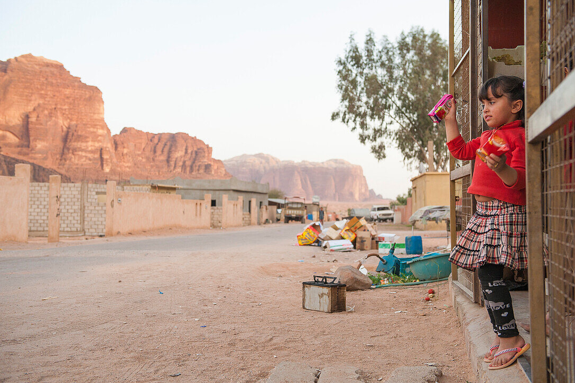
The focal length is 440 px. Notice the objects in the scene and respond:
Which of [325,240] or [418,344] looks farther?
[325,240]

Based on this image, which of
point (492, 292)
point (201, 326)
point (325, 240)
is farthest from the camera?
point (325, 240)

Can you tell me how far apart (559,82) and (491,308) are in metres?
1.22

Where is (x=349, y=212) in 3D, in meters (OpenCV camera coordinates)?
(5.93, 2.07, 42.41)

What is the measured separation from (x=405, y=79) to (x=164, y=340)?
30260 mm

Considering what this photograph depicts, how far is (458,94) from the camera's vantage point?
5.15 meters

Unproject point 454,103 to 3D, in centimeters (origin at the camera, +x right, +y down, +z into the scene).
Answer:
(106, -56, 280)

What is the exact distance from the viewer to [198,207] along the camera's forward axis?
30319 millimetres

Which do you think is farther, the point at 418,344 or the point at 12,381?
the point at 418,344

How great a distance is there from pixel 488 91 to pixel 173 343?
118 inches

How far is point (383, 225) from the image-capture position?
34.7 metres

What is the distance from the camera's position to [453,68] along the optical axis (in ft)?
17.0

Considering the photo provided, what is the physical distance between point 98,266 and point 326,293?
19.6ft

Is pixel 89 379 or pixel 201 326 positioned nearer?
pixel 89 379

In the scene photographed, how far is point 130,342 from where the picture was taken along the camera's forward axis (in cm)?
369

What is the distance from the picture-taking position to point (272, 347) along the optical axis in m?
3.55

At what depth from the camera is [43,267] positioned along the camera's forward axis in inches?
346

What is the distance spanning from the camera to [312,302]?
4936 millimetres

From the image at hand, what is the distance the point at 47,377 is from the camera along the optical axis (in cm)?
287

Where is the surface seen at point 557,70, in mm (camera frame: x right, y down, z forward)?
(1008, -452, 1642)

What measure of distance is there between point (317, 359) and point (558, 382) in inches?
71.4

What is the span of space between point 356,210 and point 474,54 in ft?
131

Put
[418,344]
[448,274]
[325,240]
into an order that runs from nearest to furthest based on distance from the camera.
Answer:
[418,344], [448,274], [325,240]
